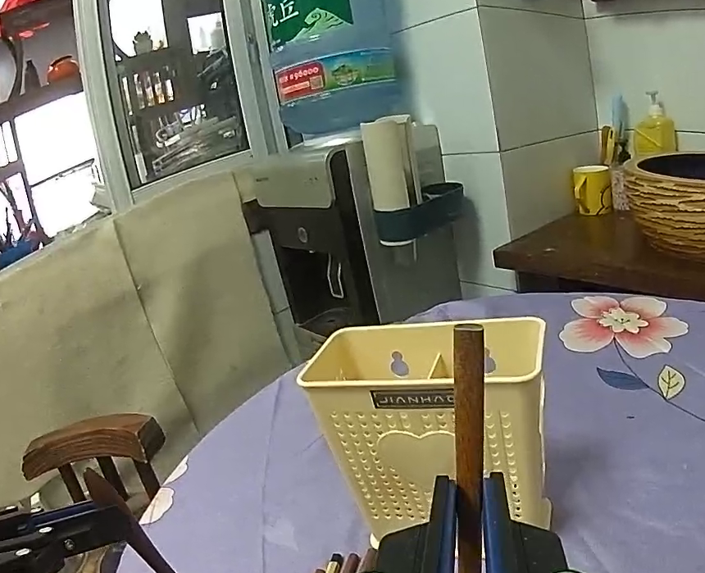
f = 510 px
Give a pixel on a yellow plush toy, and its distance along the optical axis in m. I don't see any yellow plush toy in this image.
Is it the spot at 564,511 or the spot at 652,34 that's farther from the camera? the spot at 652,34
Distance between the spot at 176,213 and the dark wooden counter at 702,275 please 1.041 m
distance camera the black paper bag I don't see any black paper bag in this image.
